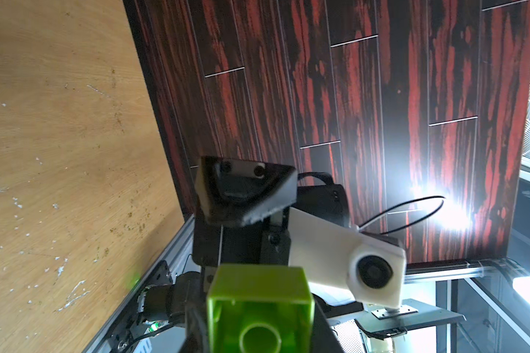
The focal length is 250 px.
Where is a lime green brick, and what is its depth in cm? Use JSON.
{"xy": [260, 299], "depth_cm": 7.6}
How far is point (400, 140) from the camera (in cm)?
65.6
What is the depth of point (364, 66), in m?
0.617
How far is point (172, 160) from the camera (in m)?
0.754
